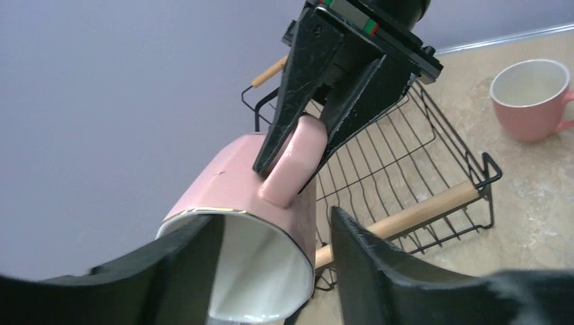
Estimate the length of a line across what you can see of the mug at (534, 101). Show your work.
Actual size ≈ 11.3 cm
Opposite edges: (524, 62), (544, 138)
Size in the image = √((544 - 524)² + (138 - 62)²) = 79 px
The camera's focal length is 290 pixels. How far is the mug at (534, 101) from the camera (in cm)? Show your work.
Depth = focal length × actual size / size in the image = 290 × 11.3 / 79 = 41.5 cm
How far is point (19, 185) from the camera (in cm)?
46.0
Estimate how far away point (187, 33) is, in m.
0.632
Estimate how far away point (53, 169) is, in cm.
48.8
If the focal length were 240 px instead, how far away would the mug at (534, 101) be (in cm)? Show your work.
Depth = focal length × actual size / size in the image = 240 × 11.3 / 79 = 34.3 cm
